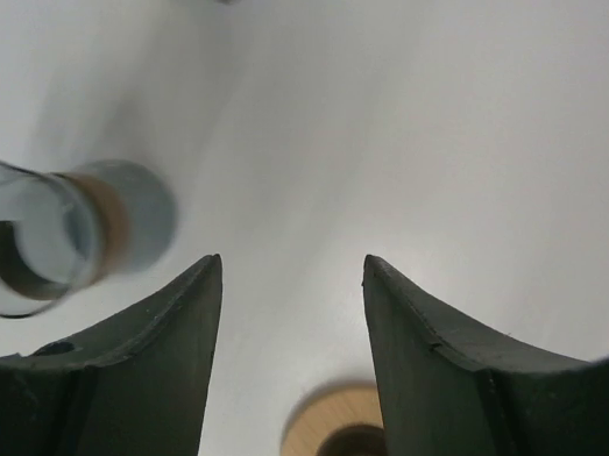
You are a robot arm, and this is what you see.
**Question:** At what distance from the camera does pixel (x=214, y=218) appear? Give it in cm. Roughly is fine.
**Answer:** Roughly 34 cm from the viewpoint.

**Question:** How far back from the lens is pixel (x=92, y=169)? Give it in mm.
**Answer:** Looks like 335 mm.

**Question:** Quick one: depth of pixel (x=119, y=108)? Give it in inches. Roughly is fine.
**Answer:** That's 13 in.

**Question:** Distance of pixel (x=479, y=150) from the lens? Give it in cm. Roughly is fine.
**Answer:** Its depth is about 33 cm.

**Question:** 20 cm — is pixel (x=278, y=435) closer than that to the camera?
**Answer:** nope

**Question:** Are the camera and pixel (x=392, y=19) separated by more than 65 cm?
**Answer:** nope

